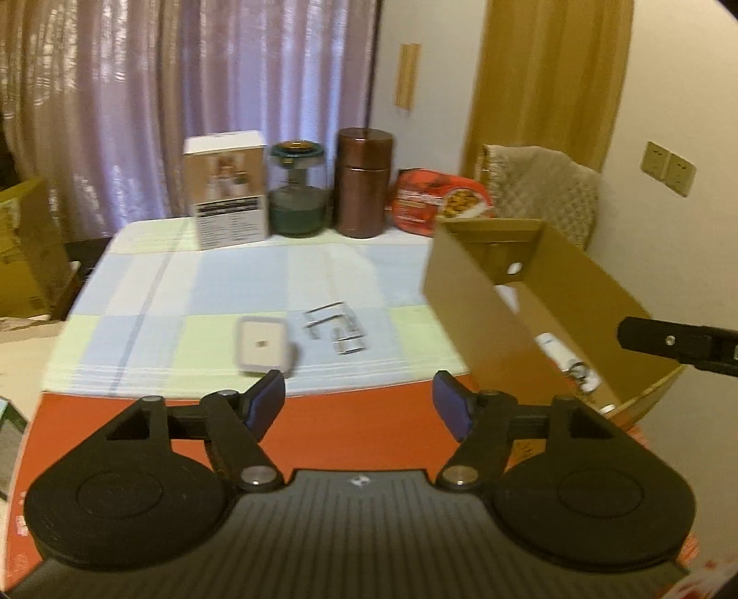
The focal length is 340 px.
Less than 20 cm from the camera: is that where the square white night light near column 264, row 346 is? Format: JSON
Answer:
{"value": false}
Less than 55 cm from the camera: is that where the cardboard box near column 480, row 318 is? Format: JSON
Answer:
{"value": true}
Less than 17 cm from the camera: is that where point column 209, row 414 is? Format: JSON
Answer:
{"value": true}
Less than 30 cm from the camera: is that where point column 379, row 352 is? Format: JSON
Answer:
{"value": false}
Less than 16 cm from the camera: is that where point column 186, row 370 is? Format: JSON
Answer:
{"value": false}
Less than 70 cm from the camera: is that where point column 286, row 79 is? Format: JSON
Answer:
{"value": false}
